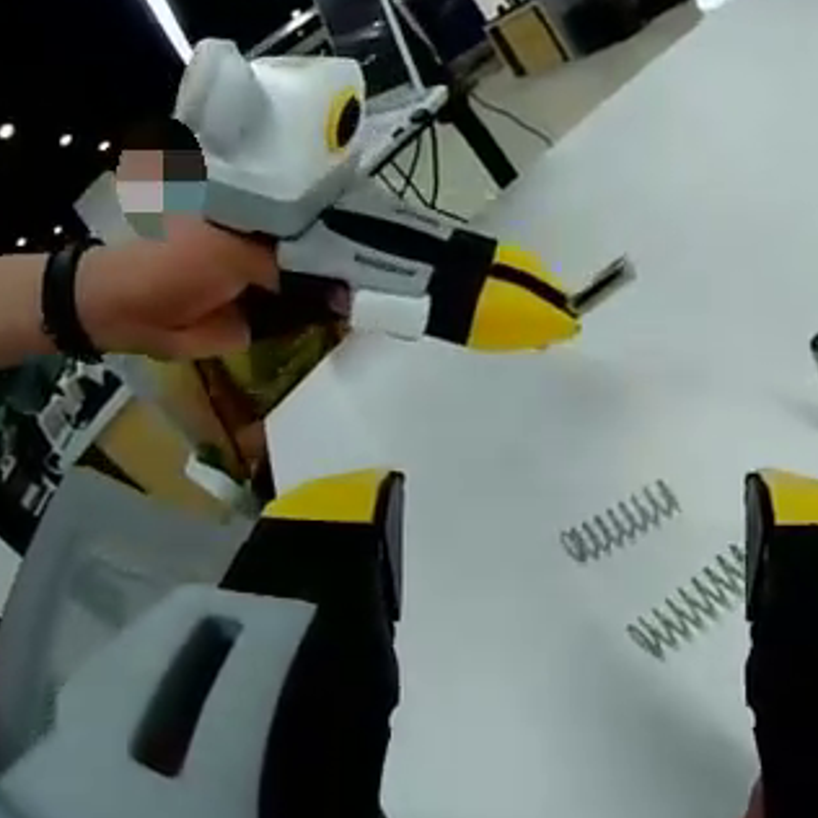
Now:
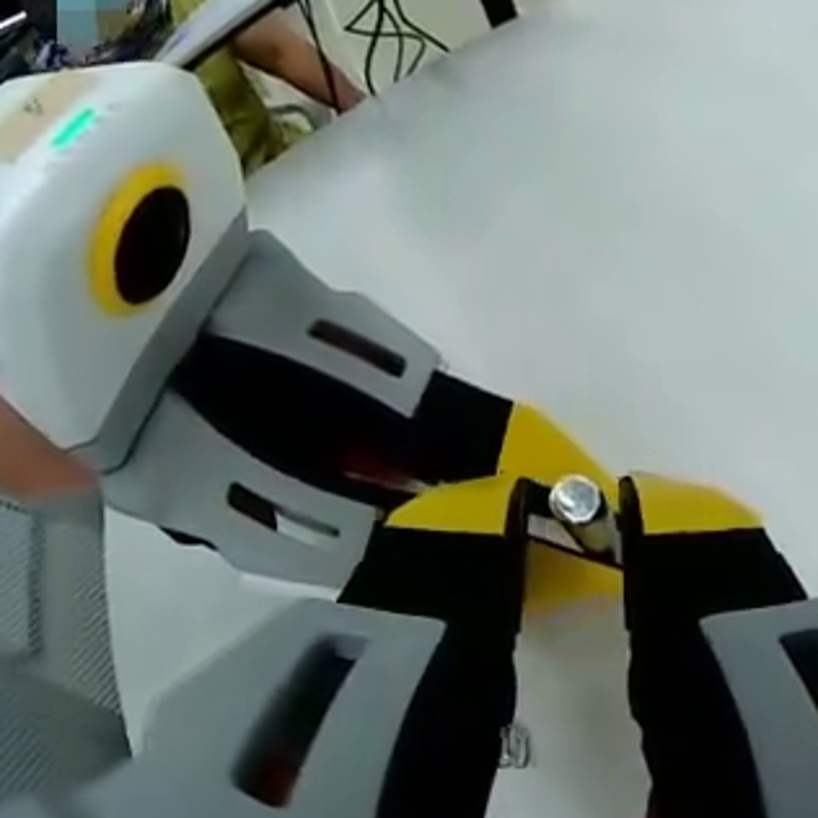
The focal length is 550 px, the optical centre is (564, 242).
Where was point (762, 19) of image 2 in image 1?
[690, 112]
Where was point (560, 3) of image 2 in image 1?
[550, 155]
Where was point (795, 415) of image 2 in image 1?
[760, 283]
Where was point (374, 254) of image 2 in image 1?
hidden
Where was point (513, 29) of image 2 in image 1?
[522, 185]
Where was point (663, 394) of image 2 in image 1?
[686, 306]
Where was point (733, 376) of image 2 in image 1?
[721, 283]
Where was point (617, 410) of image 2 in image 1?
[663, 324]
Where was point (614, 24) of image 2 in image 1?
[594, 152]
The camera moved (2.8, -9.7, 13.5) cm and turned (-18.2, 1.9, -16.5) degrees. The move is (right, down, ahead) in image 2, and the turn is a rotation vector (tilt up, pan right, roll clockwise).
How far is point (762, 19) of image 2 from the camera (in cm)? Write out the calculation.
In image 1: (690, 112)
Lens distortion: too large to triangulate
Depth by eye ≈ 35.6 cm
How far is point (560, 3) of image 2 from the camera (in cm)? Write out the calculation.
In image 1: (550, 155)
Lens distortion: too large to triangulate
Depth by eye ≈ 48.2 cm
